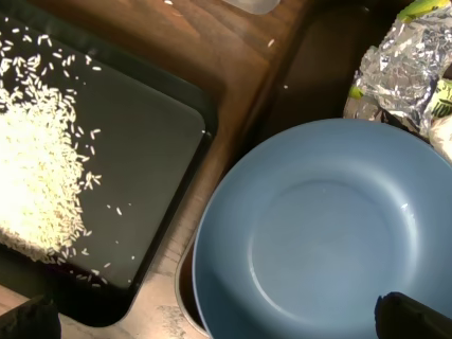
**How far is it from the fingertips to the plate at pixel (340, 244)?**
Close to 8 in.

